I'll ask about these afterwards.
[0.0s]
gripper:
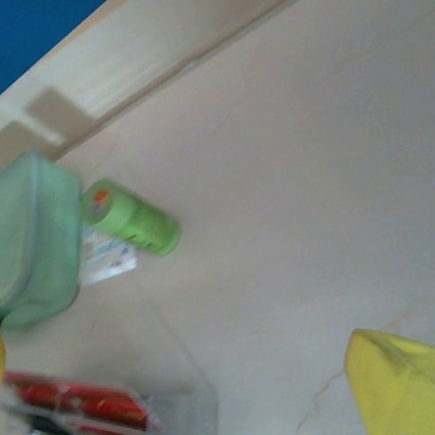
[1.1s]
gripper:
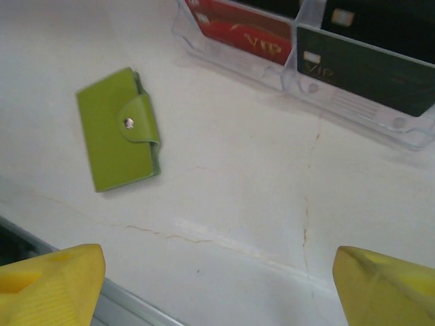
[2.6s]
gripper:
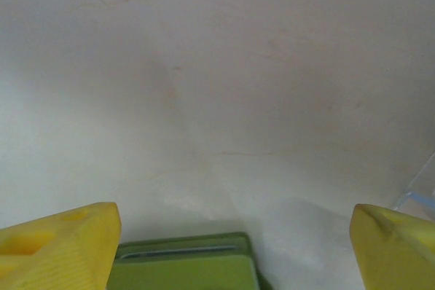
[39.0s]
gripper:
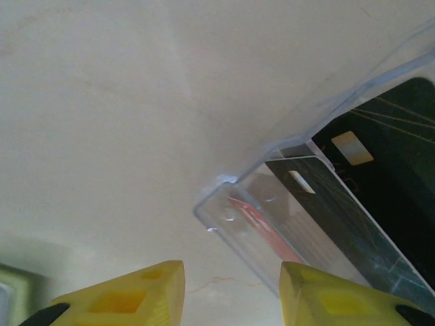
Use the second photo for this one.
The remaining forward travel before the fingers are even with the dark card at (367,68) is 3.6 inches.
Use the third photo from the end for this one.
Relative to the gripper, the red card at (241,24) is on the right.
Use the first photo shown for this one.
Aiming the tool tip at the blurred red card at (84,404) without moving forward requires 2.8 inches left and 7.5 inches down.
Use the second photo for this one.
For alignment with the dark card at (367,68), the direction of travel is right.
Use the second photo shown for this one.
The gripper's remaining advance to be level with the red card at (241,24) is 5.4 inches.
